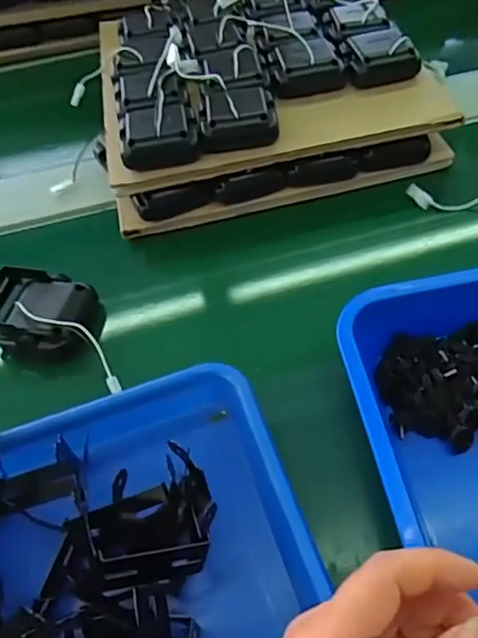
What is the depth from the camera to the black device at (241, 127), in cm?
52.0
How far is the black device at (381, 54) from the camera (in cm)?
57.7
